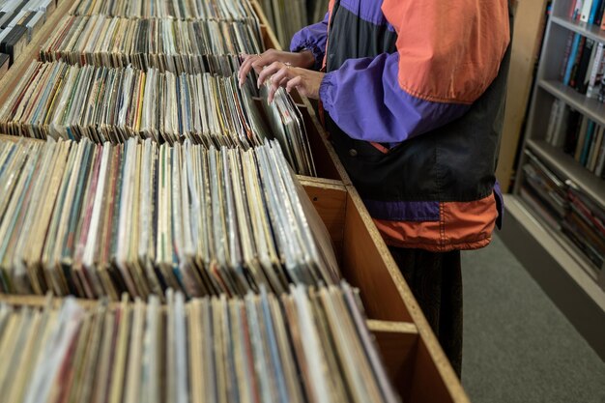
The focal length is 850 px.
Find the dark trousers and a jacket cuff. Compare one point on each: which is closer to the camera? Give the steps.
Dark trousers: pixel (437, 294), depth ≈ 283.7 cm
Jacket cuff: pixel (327, 91), depth ≈ 254.6 cm
Comparison: 254.6 < 283.7
Closer: jacket cuff
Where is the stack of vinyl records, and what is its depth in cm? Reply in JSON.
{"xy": [153, 43], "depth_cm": 313.5}
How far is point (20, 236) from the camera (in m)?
2.10
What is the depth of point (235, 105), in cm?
275.5
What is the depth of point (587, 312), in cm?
383.0
